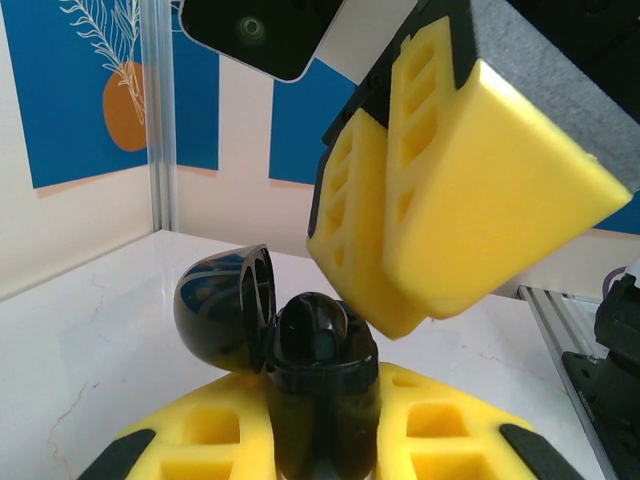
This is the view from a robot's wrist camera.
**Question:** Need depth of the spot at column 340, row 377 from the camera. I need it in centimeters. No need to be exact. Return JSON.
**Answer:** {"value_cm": 6}

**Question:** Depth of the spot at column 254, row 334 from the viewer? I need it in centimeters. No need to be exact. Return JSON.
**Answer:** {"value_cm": 7}

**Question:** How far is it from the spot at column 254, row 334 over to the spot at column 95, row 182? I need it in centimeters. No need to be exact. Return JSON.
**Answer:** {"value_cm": 72}

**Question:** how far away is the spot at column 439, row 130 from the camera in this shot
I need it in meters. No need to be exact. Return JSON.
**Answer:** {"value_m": 0.06}

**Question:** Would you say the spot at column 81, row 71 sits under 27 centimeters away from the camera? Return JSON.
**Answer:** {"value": false}

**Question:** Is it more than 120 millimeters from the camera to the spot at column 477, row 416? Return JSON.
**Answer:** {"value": false}

